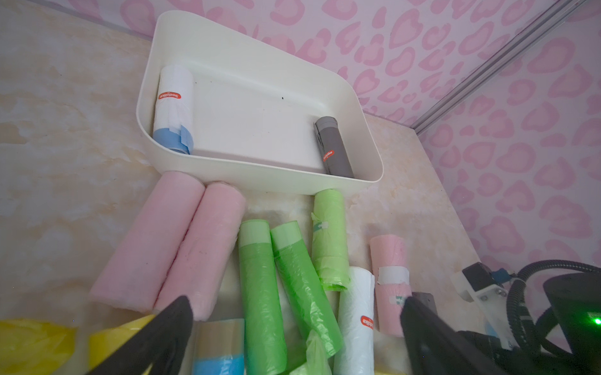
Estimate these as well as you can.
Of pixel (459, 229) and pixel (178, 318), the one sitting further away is pixel (459, 229).
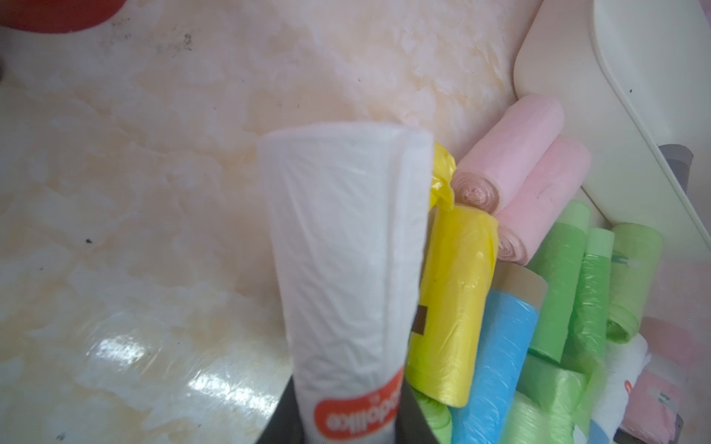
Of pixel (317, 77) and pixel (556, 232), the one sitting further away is pixel (556, 232).
